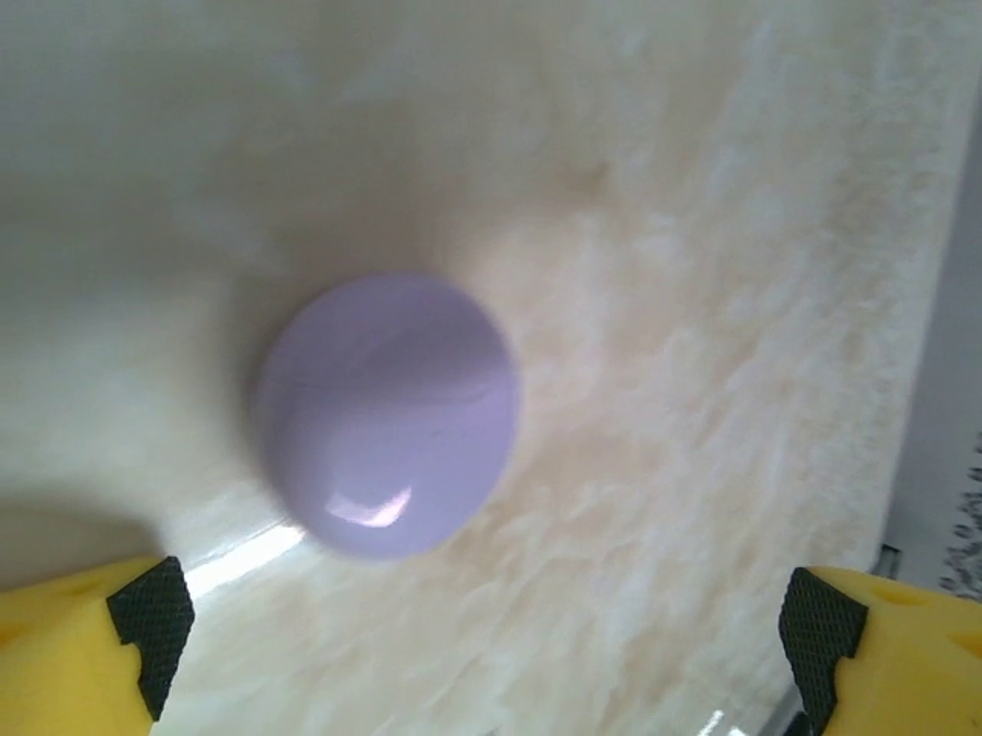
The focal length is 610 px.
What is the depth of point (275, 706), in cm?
11.7
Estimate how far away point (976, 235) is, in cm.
45.5
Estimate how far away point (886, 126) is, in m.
0.27
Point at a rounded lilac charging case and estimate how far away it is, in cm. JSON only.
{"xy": [387, 394], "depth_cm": 9.5}
